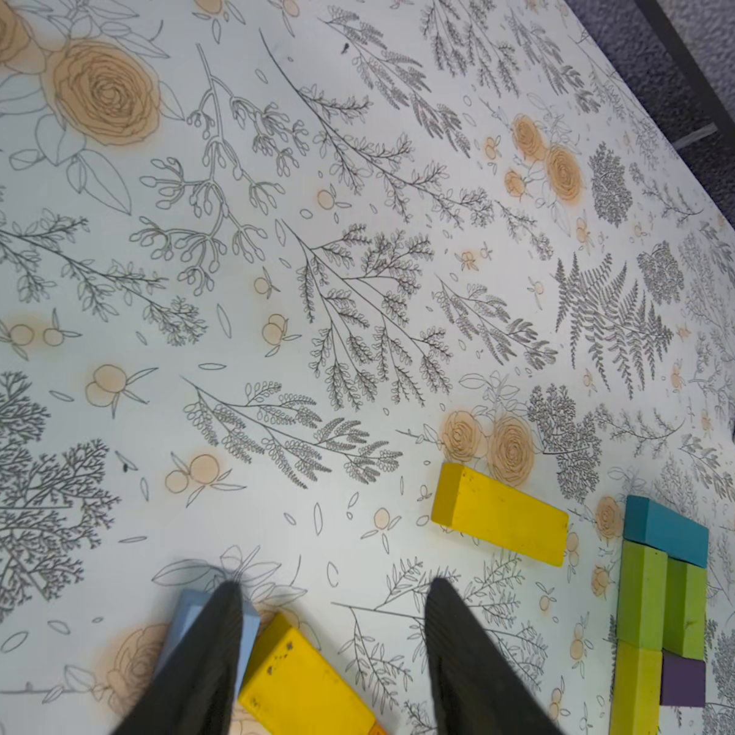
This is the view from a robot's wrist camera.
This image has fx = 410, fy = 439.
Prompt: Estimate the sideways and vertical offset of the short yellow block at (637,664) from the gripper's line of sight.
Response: I'd say 20.0 cm to the right and 19.4 cm down.

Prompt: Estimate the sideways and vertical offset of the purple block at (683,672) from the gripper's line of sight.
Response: I'd say 24.8 cm to the right and 22.0 cm down.

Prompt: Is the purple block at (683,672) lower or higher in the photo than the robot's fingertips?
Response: The purple block at (683,672) is lower in the photo.

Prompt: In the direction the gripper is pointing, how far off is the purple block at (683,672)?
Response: Around 10.3 cm forward.

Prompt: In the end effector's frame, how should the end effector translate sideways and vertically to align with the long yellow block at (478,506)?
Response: The sideways and vertical offset from the gripper's axis to the long yellow block at (478,506) is 7.7 cm to the right and 6.8 cm down.

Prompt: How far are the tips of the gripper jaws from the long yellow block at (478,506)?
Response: That's about 14.1 cm.

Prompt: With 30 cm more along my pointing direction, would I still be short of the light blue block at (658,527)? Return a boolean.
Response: False

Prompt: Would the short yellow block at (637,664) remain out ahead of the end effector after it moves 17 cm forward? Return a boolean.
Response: False

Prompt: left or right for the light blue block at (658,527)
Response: Right!

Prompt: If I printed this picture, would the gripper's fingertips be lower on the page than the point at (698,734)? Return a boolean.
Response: False.

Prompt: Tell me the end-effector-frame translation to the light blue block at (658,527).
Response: The hand-frame displacement from the fingertips to the light blue block at (658,527) is 23.3 cm to the right, 13.8 cm down and 14.8 cm forward.

